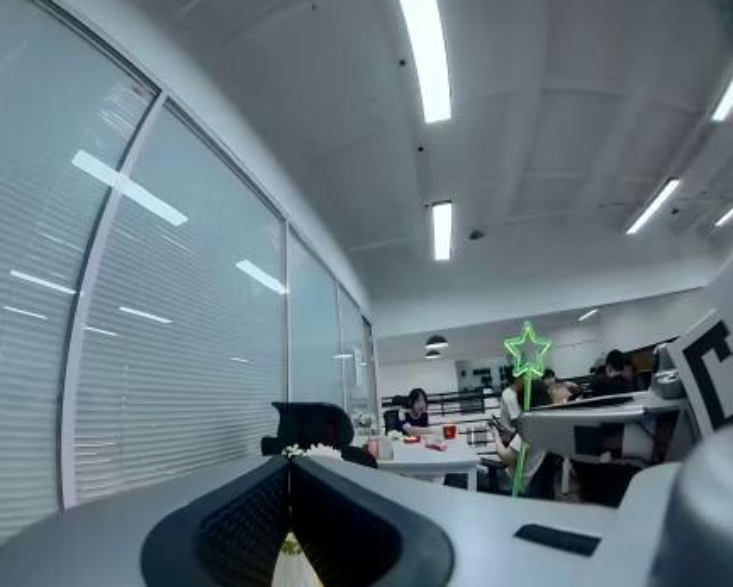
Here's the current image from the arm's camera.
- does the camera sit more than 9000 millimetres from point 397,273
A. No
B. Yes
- A
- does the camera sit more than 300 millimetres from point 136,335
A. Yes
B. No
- A
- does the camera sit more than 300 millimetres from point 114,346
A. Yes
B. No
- A
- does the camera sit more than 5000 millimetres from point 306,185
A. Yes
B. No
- B
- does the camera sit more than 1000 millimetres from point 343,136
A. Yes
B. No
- A
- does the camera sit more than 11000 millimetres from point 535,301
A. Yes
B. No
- B
